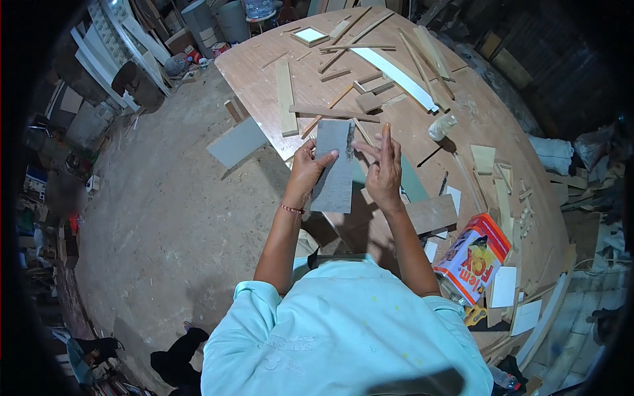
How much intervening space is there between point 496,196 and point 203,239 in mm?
1770

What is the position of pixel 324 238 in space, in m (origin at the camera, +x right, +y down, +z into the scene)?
(-0.027, 0.221, 1.348)

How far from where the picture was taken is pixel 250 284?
0.285 meters

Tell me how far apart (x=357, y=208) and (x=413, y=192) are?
7.47 inches

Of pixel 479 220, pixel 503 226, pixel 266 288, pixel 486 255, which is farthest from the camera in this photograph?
pixel 503 226

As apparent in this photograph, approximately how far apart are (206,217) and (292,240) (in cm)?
129.7

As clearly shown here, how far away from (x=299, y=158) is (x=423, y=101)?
24.88 inches

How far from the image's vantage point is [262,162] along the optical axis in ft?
4.674

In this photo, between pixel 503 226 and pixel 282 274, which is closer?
pixel 282 274

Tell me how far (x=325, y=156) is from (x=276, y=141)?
1.144 feet

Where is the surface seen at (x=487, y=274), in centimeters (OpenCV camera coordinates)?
(47.9, 20.9, 44.2)

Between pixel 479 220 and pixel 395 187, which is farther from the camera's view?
pixel 479 220

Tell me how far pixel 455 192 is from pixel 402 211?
15.11 inches

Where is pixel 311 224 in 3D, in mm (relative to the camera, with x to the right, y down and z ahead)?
(-113, 133, 1367)

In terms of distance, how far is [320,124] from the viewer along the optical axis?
36.6 cm

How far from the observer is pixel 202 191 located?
136.8cm

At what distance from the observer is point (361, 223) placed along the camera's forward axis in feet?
1.899

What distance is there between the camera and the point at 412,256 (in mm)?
346

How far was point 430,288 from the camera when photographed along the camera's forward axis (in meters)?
0.336

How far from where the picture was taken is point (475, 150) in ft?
2.080

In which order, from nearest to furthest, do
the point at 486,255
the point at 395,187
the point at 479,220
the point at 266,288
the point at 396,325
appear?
the point at 396,325
the point at 266,288
the point at 395,187
the point at 486,255
the point at 479,220

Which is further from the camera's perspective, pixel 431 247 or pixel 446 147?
pixel 446 147

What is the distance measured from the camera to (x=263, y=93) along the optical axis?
26.52 inches
